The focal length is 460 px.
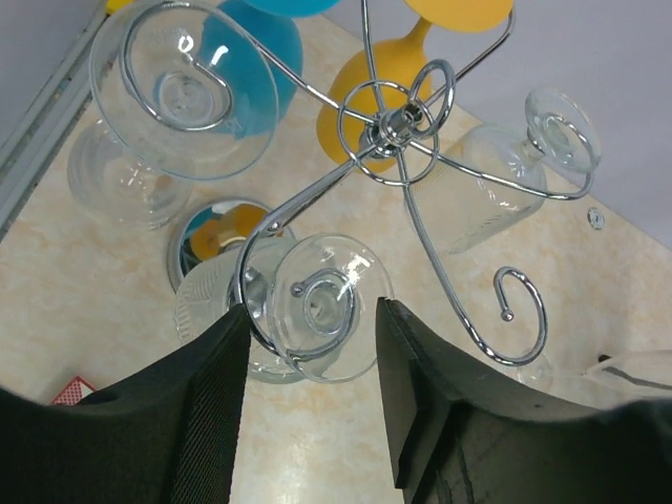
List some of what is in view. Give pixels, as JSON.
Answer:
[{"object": "silver wire wine glass rack", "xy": [386, 125]}]

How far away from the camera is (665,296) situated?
2.809ft

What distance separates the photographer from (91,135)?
1.539 feet

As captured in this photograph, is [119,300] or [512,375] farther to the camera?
[512,375]

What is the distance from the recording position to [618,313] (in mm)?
786

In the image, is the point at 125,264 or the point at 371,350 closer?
the point at 371,350

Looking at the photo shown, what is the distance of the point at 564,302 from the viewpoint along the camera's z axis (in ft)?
2.40

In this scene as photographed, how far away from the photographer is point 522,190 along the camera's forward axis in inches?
10.60

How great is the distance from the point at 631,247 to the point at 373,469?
2.110 ft

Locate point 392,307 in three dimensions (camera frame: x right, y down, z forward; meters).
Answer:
(0.017, 0.017, 0.139)

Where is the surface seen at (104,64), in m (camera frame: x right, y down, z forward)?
(-0.082, -0.066, 0.156)

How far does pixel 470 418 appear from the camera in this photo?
6.2 cm

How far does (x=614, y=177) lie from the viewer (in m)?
0.77

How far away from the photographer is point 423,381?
0.09m

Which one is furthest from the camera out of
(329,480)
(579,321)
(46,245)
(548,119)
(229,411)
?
(579,321)

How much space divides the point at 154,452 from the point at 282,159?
0.53 m

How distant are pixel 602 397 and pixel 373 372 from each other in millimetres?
418

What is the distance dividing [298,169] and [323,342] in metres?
0.42
